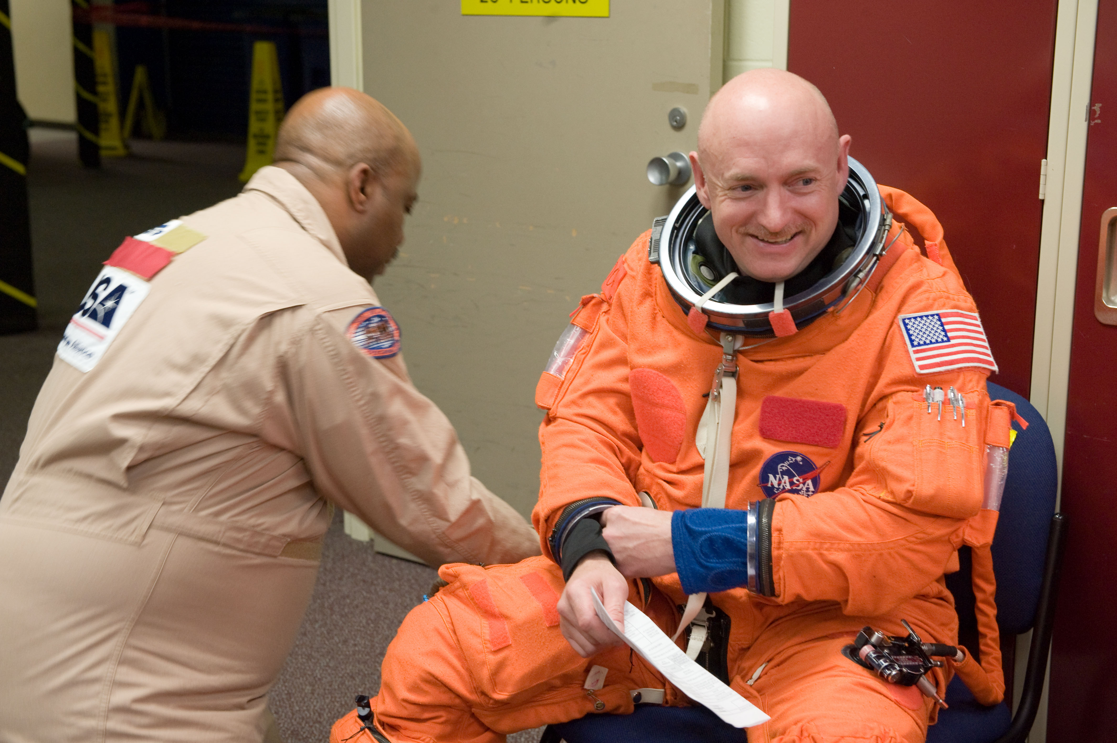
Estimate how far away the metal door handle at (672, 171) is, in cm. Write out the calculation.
Edge pixels: (646, 169), (692, 169)
Physical span ≈ 9.1 cm
Span in pixels = 692 - 646 = 46 px
Focal length ≈ 1730 px
Depth = focal length × physical span / span in pixels = 1730 × 9.1 / 46 = 342.2 cm
